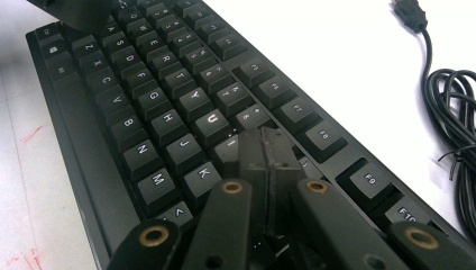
Rotate the picture 90 degrees anticlockwise: which edge, top or bottom, is the keyboard located at (159, 84) now closer to?
bottom
Swinging the camera to the right, is the keyboard located at (159, 84) lost from view later or earlier than the middle of the current shot?
earlier
